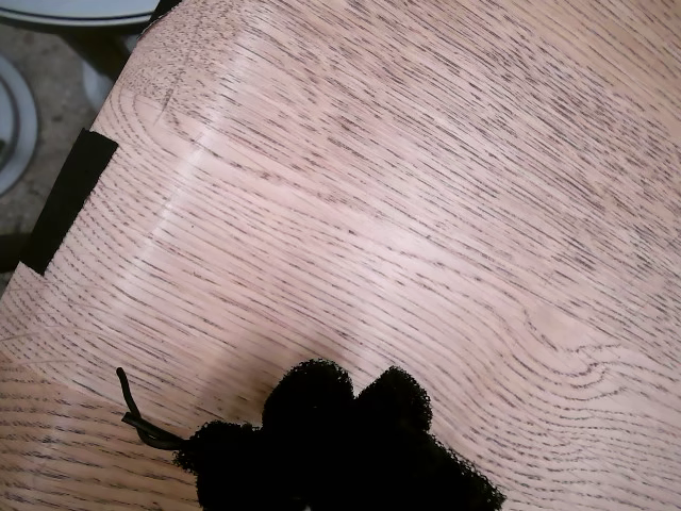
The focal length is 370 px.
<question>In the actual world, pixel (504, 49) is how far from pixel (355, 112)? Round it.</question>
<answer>5 cm.</answer>
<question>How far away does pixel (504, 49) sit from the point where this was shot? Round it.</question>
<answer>12 cm.</answer>
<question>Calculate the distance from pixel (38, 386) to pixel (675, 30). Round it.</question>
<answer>28 cm.</answer>
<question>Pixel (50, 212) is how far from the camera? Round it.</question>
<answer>10 cm.</answer>
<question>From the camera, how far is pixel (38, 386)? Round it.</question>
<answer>10 cm.</answer>
